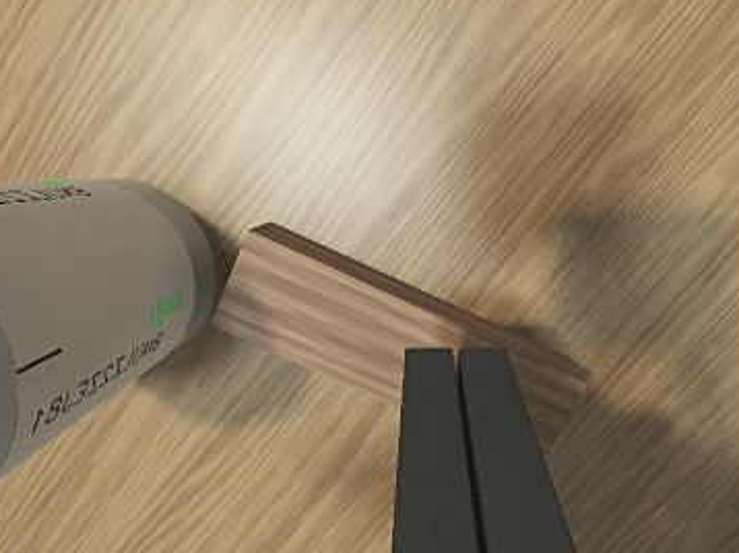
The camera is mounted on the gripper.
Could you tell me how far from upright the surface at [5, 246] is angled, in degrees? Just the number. 0
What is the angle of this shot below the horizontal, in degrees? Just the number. 77
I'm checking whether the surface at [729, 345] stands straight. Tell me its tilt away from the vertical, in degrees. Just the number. 90
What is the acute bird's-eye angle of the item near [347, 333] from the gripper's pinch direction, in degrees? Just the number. 24
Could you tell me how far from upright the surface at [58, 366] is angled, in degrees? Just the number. 0
